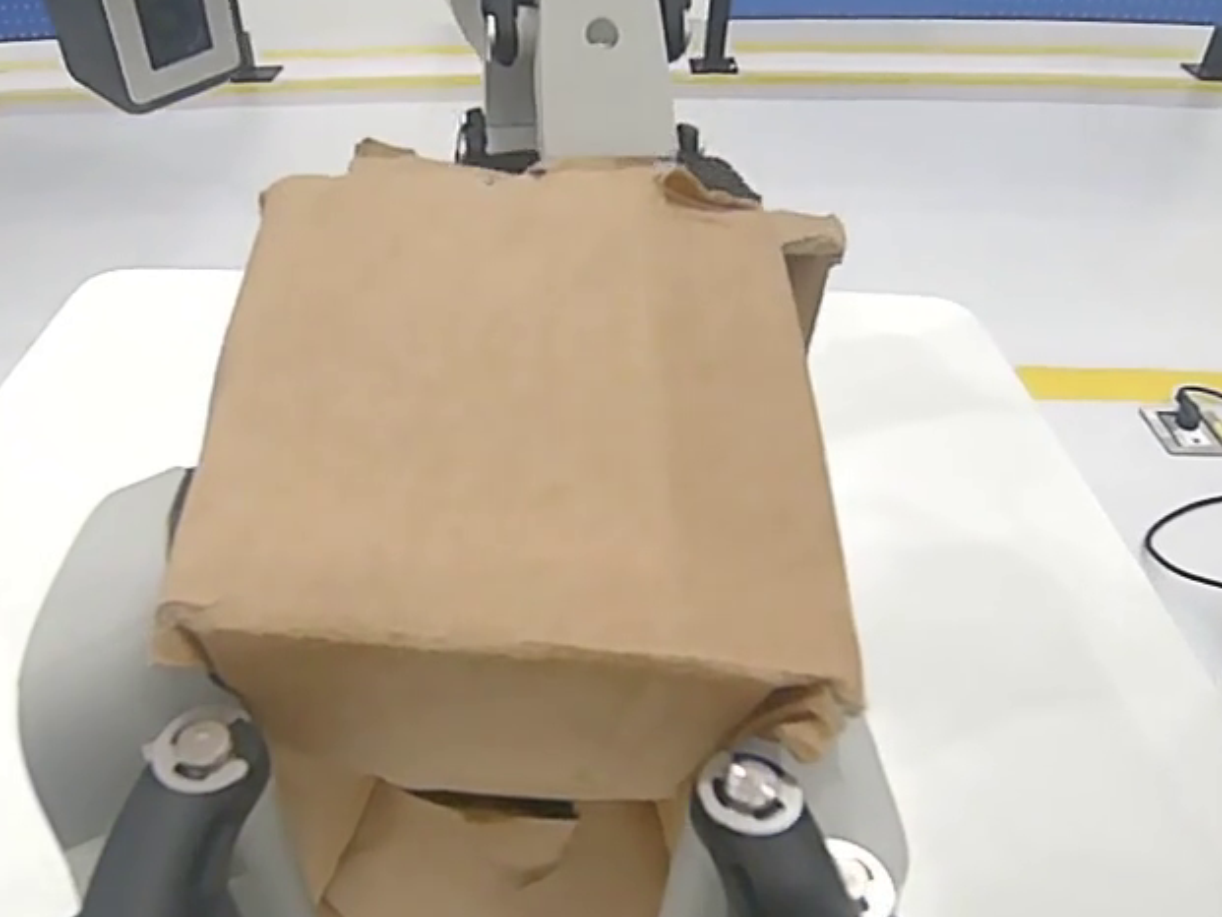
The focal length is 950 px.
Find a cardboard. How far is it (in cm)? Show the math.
Position in the image: (512, 542)
Edge pixels: (180, 520), (847, 594)
Span in the image = √((847 - 180)² + (594 - 520)²) = 671 px
Physical span ≈ 6.6 cm
Depth = focal length · physical span / span in the image = 950 · 6.6 / 671 = 9.3 cm
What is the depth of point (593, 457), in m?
0.096
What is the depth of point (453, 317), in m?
0.105
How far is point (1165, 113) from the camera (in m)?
2.446
